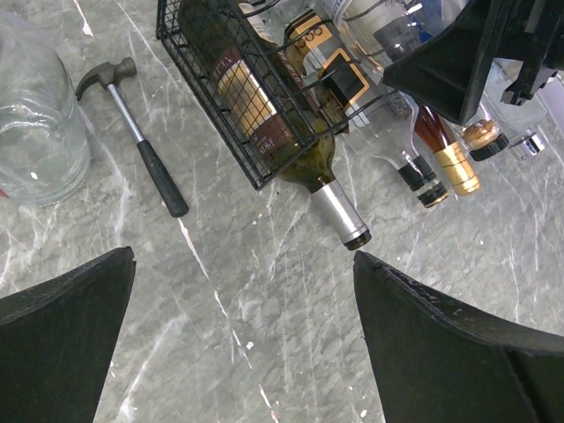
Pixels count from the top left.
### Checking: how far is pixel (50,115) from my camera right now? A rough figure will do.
It's 233 millimetres away.

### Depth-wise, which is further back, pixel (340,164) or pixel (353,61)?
I think pixel (340,164).

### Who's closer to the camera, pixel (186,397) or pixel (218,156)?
Pixel (186,397) is closer to the camera.

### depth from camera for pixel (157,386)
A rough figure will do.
The camera is 329 millimetres from pixel (157,386).

